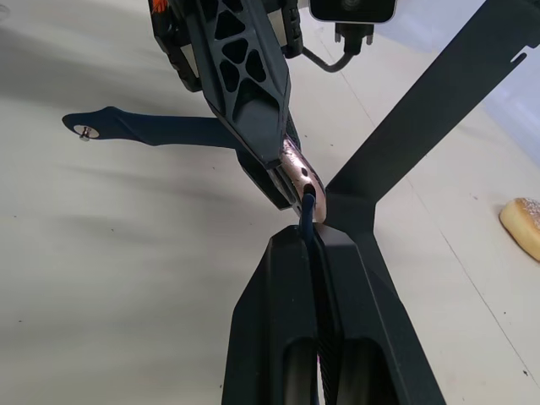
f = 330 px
The point at column 465, row 251 and the point at column 321, row 218 differ in depth, and the closer of them is the point at column 321, row 218.
Given the point at column 312, row 238 and the point at column 433, row 193, the farther one from the lens is the point at column 433, row 193.
The point at column 26, row 223 and the point at column 321, row 218 are 14.8 cm apart.
The point at column 73, row 251 appears at a camera distance of 16.2 cm.
